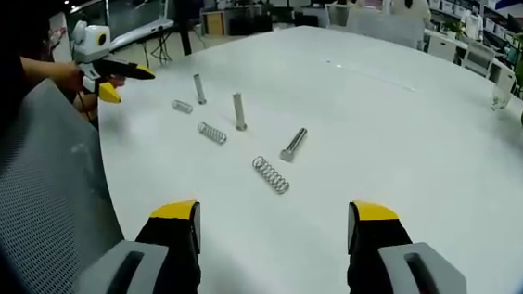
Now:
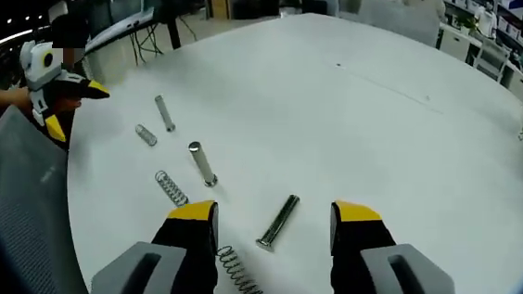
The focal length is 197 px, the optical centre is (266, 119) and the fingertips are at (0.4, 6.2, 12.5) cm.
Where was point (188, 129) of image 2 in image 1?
[217, 102]
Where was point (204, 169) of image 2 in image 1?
[240, 115]
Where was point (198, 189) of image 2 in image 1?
[233, 133]
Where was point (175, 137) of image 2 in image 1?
[207, 107]
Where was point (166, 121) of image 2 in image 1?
[200, 96]
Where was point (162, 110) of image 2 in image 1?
[198, 86]
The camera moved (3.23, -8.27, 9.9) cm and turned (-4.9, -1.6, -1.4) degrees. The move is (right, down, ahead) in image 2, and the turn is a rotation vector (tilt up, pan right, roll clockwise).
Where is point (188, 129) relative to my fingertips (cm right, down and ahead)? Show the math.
Match in image 1: (217, 102)
Lens distortion: small
Without the rotation = (217, 102) rotated by (4.9, 1.6, 1.4) degrees = (223, 84)
Shift in y = 84 - 129 = -45 px
Pixels from centre = 84 - 119 = -35 px
Depth = (focal length · move down - pixels from centre · move ahead) / shift = (197 · (-8.27) - (-35) · 9.9) / (-45) = (-1629.19 - (-346.5)) / (-45) = -1282.69 / (-45) = 28.5 cm
Right of the camera ≈ -12.0 cm
Down from the camera ≈ 1.5 cm
Offset = (right, down, depth) - fingertips = (-12.0, 1.5, 28.5) - (0.4, 6.2, 12.5) = (-12.4, -4.7, 16.0) cm
Would closing now pinch that exact spot? no
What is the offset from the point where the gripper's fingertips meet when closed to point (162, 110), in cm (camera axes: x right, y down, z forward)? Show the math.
Match in image 1: (198, 86)
Lens distortion: too large to triangulate
Estimated depth ≈ 24.9 cm
Right of the camera ≈ -14.6 cm
Down from the camera ≈ -1.2 cm
Offset = (right, down, depth) - fingertips = (-14.6, -1.2, 24.9) - (0.4, 6.2, 12.5) = (-15.0, -7.4, 12.4) cm
Would closing now pinch that exact spot? no
